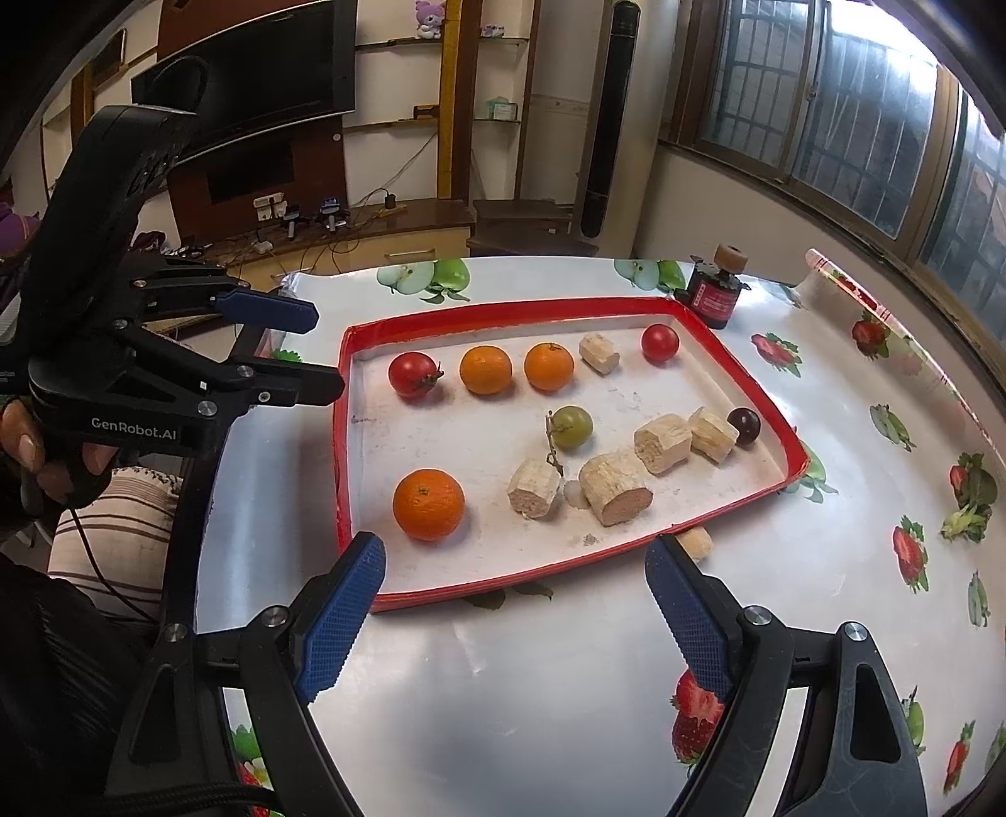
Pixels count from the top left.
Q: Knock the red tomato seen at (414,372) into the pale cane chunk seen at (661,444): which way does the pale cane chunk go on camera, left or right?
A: right
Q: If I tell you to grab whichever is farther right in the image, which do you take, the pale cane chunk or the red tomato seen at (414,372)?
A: the pale cane chunk
